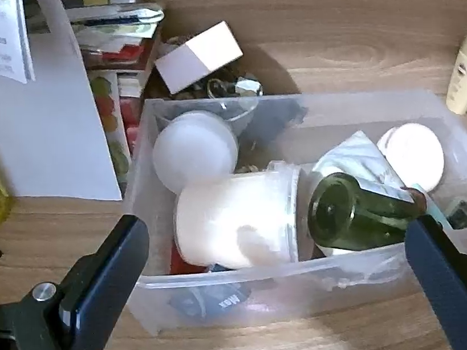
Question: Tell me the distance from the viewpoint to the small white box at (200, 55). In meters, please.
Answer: 0.287

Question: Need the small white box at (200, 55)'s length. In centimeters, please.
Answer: 7.1

